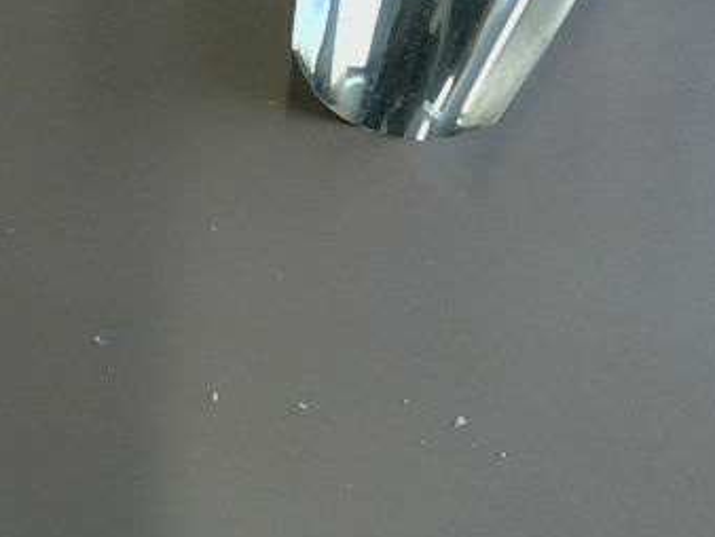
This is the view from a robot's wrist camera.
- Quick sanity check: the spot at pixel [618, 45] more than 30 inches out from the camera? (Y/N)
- N.
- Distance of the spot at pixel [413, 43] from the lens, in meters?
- 0.304 meters or so.
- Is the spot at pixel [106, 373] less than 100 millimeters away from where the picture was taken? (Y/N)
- N.
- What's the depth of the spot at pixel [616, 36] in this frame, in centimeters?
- That's 32.6 centimeters.
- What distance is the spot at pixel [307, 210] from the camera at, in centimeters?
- About 32.0 centimeters from the camera.
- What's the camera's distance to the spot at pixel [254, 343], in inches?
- 12.6 inches or so.
